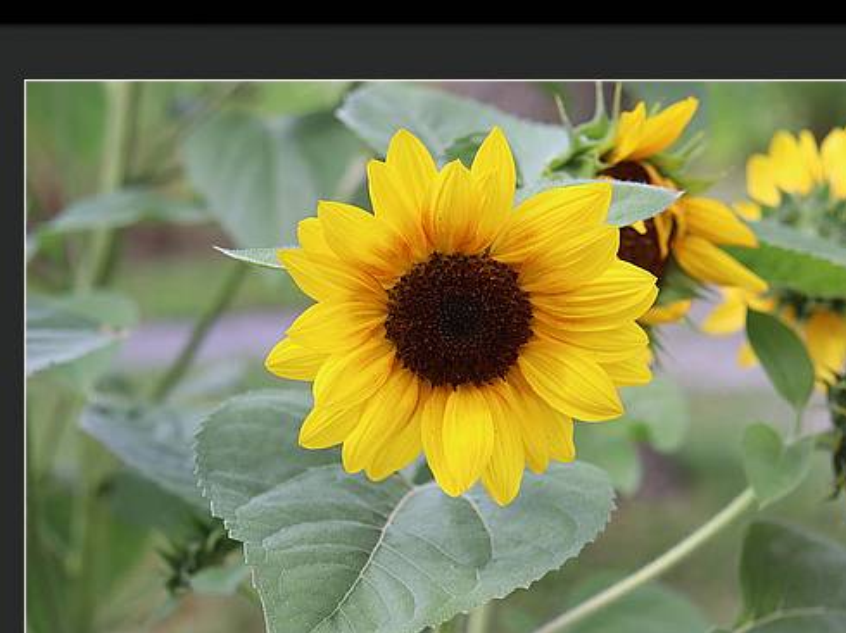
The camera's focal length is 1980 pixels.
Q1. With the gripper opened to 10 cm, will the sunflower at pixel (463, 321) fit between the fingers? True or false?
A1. false

